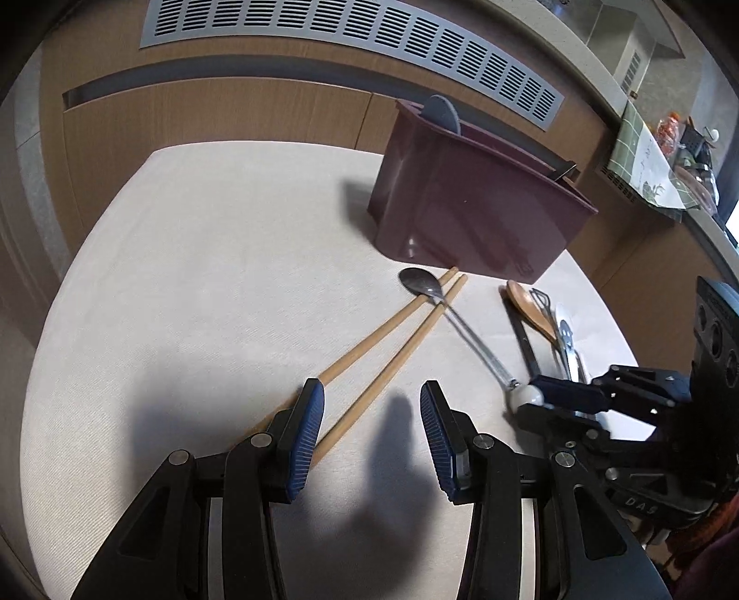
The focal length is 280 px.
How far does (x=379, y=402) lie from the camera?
136 mm

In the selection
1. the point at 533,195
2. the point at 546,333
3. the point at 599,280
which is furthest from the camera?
the point at 599,280

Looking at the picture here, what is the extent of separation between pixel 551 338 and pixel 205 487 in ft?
0.816

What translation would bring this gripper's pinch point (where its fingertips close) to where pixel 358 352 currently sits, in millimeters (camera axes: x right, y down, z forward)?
(-6, -13, 19)

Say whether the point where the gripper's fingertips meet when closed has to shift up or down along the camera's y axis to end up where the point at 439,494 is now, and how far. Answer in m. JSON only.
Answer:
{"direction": "down", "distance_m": 0.052}

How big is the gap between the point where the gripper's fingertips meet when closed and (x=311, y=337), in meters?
0.042

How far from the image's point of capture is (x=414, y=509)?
0.346ft

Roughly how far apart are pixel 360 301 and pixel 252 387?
0.270ft

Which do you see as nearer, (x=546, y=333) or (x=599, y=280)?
(x=546, y=333)

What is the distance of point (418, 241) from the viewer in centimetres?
19.6

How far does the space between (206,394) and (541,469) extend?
0.135m

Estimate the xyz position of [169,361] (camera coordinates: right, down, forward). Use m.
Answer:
(-0.099, 0.024, 0.113)

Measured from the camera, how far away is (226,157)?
0.244 meters

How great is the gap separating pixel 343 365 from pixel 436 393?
5.5cm

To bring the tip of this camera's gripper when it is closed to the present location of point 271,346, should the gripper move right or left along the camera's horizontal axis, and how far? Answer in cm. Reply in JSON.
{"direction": "left", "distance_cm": 5.0}

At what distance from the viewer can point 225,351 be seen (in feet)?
0.419

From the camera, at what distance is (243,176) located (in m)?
0.228

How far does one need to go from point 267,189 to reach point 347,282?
126 millimetres

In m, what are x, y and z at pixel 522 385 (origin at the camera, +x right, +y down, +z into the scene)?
(0.095, 0.046, 0.156)

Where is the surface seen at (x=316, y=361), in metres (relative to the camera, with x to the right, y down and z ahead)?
(-0.027, 0.025, 0.140)

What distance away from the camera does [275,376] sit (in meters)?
0.129

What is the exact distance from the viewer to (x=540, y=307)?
0.233 metres

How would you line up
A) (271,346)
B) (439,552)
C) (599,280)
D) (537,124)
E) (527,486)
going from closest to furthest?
(527,486)
(439,552)
(271,346)
(537,124)
(599,280)

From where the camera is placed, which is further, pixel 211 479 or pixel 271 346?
pixel 271 346

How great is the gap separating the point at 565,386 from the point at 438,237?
13.4 cm

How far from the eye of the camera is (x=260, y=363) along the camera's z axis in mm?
130

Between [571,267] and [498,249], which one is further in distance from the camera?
[571,267]
